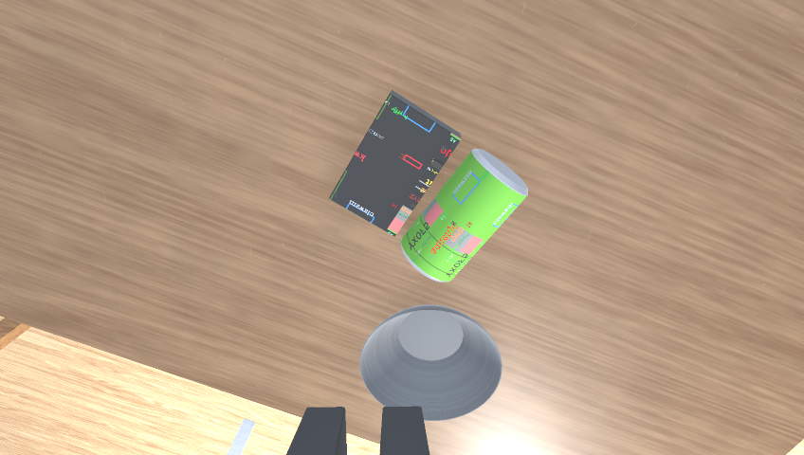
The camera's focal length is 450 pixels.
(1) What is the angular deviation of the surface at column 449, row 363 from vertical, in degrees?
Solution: ~42 degrees
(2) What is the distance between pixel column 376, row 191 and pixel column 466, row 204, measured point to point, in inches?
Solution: ~4 inches
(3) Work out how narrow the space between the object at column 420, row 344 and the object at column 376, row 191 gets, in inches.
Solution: ~3 inches
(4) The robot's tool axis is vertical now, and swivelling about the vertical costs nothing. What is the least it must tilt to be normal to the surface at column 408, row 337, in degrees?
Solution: ~0 degrees
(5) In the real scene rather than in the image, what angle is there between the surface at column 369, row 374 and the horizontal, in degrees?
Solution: ~68 degrees
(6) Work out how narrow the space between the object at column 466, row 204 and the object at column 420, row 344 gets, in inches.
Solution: ~1 inch
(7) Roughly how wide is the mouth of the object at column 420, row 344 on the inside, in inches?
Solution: ~6 inches
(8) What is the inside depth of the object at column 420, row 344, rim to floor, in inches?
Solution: ~2 inches
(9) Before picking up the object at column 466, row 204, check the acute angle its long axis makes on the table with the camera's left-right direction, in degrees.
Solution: ~55 degrees
